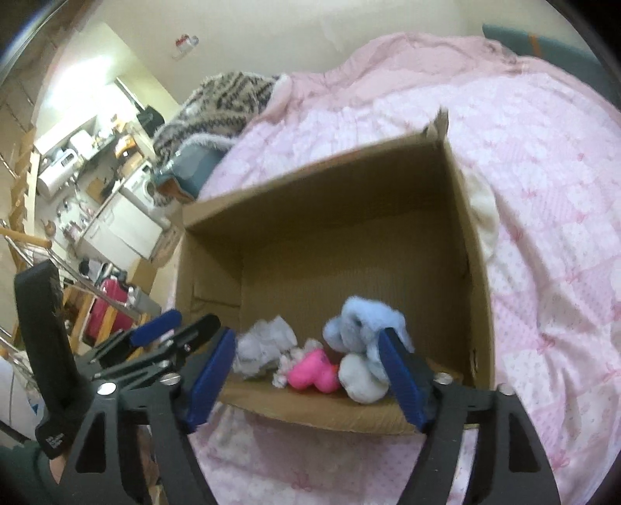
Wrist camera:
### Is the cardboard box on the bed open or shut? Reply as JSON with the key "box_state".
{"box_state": "open"}

### How far is the fluffy light-blue plush at (359, 323) from point (299, 448)?
15.7 cm

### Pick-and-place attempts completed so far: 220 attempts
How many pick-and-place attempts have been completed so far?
220 attempts

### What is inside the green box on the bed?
The box is brown, not green; it holds soft, fluffy items.

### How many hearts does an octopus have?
An octopus has three hearts.

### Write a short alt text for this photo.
A gripper with blue-padded fingers reaches toward soft items in a cardboard box on a pink bedspread.

